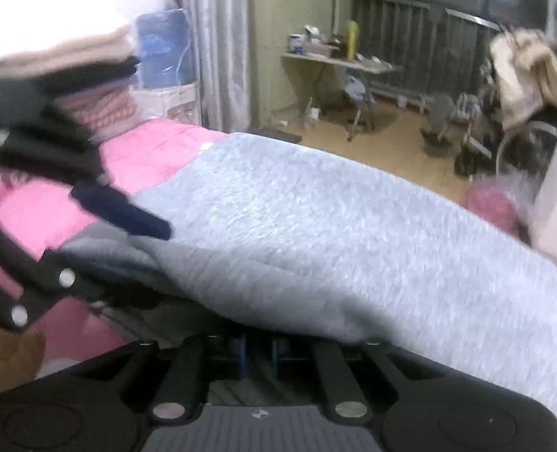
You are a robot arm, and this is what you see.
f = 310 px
[request] How far does the camera sit from the folding table @ (353, 65)?
[reply] approximately 1.39 meters
[request] Which sits closer to the camera, the spot at (126, 389) or the spot at (419, 101), in this frame?
[reply] the spot at (126, 389)
[request] From where the camera stands, is the spot at (274, 43) or the spot at (74, 86) closer?
[reply] the spot at (74, 86)
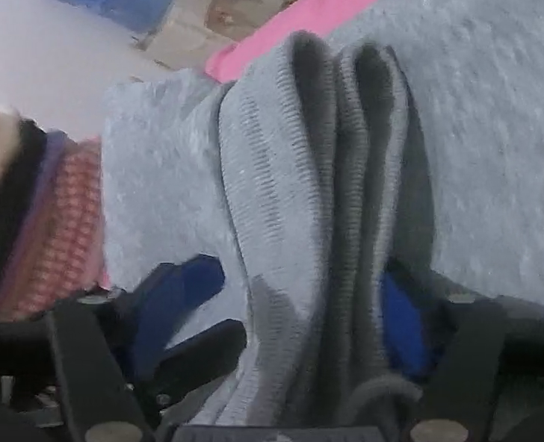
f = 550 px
[request] How far does the camera sit from the spot at (415, 4)?
[reply] approximately 0.15 meters
[request] Which sits closer to the camera, the spot at (84, 226) or the spot at (465, 368), in this frame?
[reply] the spot at (465, 368)
[request] From where the camera stands, is the spot at (10, 98) or the spot at (95, 248) closer?
[reply] the spot at (95, 248)
